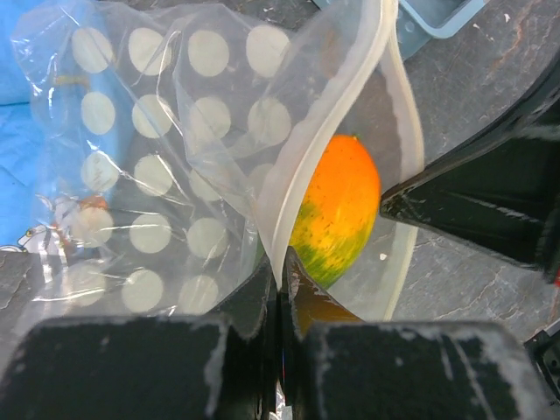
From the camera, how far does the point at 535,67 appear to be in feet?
1.293

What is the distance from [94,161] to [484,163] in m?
0.265

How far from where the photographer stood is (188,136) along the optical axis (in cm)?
28.8

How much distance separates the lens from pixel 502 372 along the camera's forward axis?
30mm

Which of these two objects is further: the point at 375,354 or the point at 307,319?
the point at 307,319

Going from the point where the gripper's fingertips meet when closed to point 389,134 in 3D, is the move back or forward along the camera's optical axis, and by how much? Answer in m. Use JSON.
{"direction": "forward", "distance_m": 0.026}

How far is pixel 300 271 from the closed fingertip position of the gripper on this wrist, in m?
0.038

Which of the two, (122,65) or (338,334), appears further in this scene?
(122,65)

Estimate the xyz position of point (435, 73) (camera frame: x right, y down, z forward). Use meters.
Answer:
(0.160, -0.146, 0.362)

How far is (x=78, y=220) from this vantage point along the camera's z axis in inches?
10.27

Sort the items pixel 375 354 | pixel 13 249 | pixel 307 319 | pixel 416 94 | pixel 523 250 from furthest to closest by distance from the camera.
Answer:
pixel 416 94
pixel 13 249
pixel 523 250
pixel 307 319
pixel 375 354

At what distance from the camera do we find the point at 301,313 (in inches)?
3.11

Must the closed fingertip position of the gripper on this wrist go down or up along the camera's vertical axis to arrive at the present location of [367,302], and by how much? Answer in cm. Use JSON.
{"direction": "down", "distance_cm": 6.6}

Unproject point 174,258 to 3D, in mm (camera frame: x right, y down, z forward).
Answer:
(-90, 40, 277)

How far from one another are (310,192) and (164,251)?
0.540 feet

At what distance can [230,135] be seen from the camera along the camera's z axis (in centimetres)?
29.7

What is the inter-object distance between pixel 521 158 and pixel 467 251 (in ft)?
0.743

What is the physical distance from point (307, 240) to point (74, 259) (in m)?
0.200

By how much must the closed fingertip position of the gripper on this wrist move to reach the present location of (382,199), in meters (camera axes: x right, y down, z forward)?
(0.058, -0.025, 0.045)

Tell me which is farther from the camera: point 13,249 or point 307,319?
point 13,249

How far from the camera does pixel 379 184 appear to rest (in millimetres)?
185

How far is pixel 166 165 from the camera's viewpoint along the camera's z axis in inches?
11.09

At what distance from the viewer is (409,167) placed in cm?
18.4

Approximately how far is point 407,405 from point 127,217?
27.7 centimetres

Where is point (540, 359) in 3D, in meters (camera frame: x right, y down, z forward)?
(0.258, 0.152, 0.342)

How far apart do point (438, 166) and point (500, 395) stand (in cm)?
15.9

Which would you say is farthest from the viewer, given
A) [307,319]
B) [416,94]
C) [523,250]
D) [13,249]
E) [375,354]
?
[416,94]
